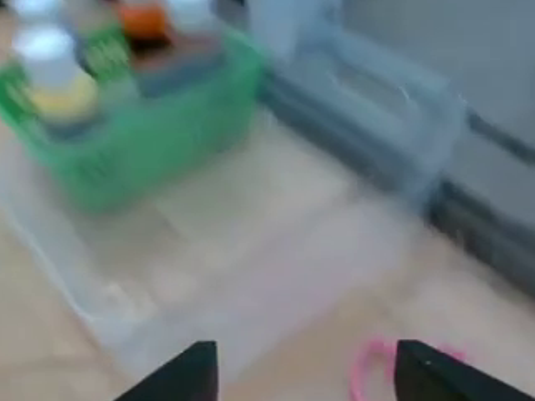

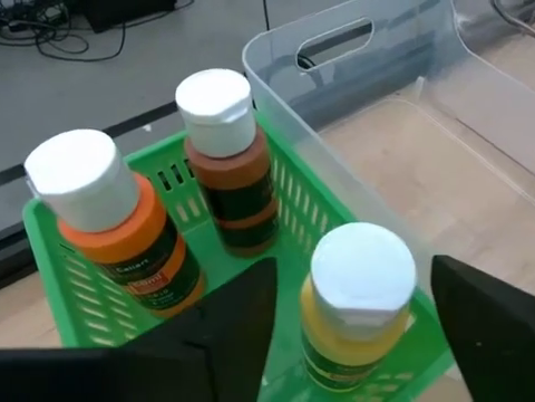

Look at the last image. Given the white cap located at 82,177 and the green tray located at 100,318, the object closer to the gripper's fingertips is the white cap.
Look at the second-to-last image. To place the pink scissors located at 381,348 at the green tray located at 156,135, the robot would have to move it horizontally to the left in the image.
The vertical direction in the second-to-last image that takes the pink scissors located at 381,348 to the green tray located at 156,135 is up.
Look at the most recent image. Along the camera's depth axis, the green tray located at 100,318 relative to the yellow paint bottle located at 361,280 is farther.
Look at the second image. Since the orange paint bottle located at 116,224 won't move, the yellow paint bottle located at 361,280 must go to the left in the image to meet it.
